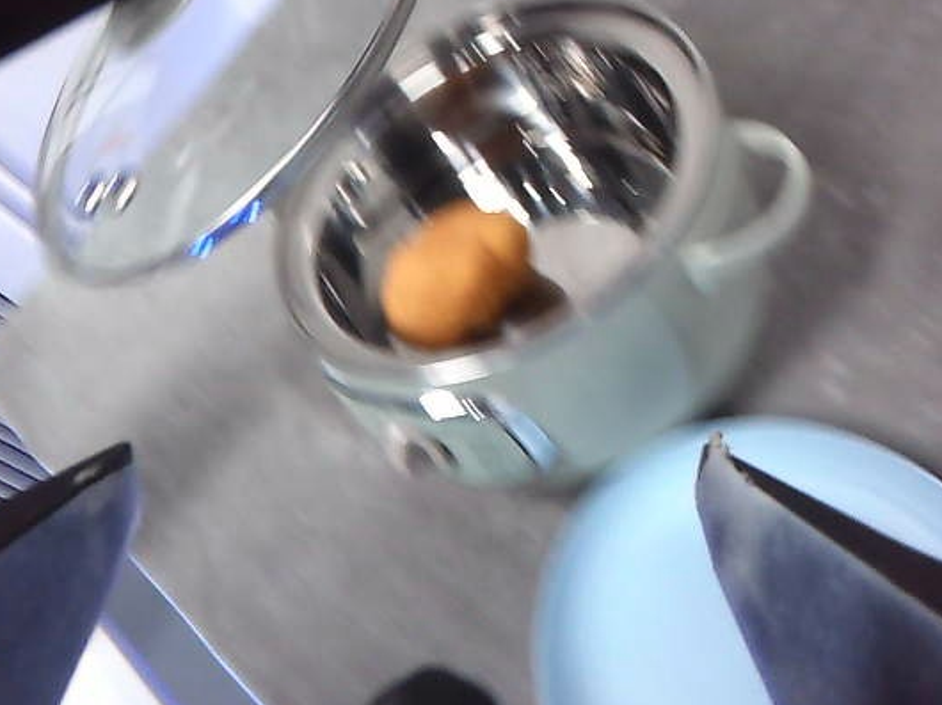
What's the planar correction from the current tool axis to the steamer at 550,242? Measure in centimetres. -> Move the gripper 8.2 cm right and 7.0 cm down.
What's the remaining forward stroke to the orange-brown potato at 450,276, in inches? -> 11.0 in.
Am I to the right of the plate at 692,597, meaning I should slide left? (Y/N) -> N
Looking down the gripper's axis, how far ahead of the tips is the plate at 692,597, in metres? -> Looks like 0.182 m.
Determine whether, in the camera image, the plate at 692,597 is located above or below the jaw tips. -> The plate at 692,597 appears below the jaw tips in the camera image.
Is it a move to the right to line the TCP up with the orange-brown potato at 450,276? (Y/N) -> Y
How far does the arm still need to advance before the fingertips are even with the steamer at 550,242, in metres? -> 0.371 m in the pointing direction.
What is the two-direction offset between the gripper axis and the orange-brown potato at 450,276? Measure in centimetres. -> Shift 1.6 cm right and 6.2 cm down.
